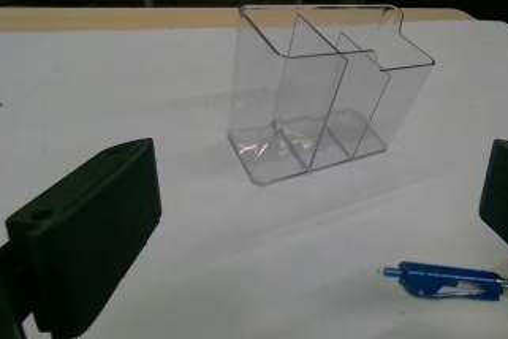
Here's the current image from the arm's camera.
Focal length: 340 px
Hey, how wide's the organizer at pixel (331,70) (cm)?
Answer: 13.3 cm
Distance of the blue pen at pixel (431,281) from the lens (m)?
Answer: 0.157 m
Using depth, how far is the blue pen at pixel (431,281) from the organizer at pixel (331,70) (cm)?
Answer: 11.7 cm
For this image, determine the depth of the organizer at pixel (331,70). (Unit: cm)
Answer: 18.9 cm
